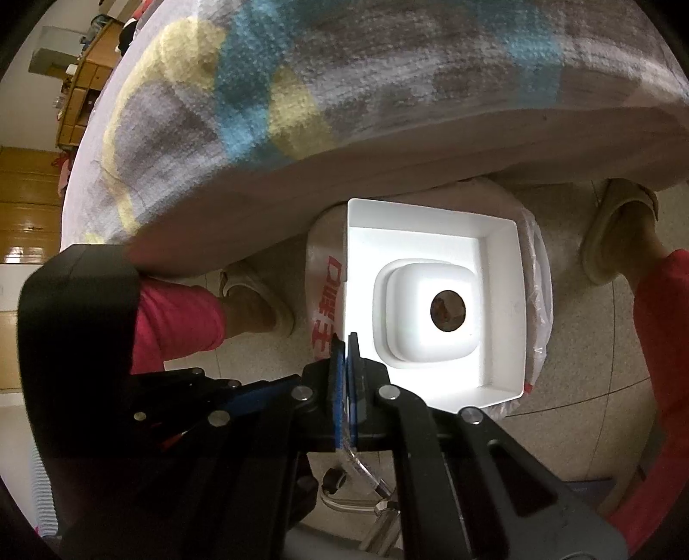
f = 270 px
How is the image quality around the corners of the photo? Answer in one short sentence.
The corners are dark and the view is curved, as with a wide-angle lens.

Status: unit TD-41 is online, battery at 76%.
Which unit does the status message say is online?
Unit TD-41

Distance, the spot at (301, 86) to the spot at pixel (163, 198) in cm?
6.2

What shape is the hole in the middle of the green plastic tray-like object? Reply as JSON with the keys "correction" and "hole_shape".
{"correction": "The tray-like object is white, not green.", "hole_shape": "round"}

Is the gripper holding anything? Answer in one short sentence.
No object can be clearly seen held between the gripper's jaws.

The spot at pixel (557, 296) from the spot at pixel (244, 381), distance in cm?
74.1

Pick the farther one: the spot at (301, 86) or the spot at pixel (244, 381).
spot at pixel (244, 381)

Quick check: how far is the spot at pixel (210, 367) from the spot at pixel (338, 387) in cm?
79.8

